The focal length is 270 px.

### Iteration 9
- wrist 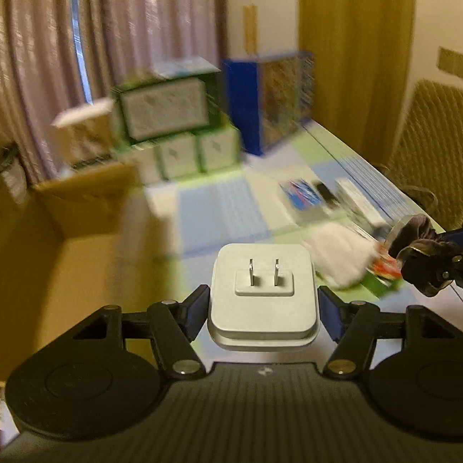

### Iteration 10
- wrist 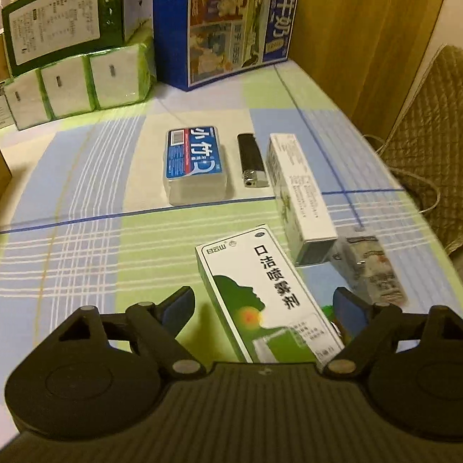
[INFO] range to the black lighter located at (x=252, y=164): 26.9 centimeters
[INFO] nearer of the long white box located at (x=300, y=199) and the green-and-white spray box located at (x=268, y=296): the green-and-white spray box
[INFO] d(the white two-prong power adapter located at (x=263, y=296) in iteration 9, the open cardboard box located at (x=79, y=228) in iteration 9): 42.5 centimeters
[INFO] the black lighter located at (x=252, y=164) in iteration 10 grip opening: 2.3 centimeters
